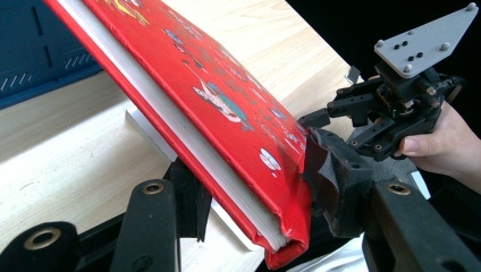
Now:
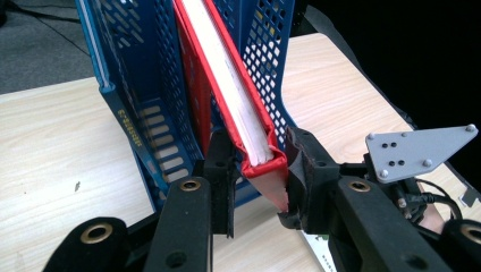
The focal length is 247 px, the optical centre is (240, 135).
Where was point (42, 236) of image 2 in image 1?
out of view
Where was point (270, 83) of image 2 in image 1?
out of view
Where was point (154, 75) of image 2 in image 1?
out of view
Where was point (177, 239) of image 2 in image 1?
on the gripper
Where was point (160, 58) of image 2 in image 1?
out of view
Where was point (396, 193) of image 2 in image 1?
moved
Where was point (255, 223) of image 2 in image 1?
[50, 132]
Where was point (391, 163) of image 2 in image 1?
moved
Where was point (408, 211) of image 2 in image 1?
moved
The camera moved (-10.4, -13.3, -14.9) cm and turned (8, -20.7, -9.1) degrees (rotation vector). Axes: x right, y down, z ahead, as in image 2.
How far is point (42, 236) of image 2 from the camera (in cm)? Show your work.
In image 1: out of view, so can't triangulate
Depth ~ 33.8 cm
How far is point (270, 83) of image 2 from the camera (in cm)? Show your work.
In image 1: out of view, so can't triangulate
Depth ~ 42.6 cm
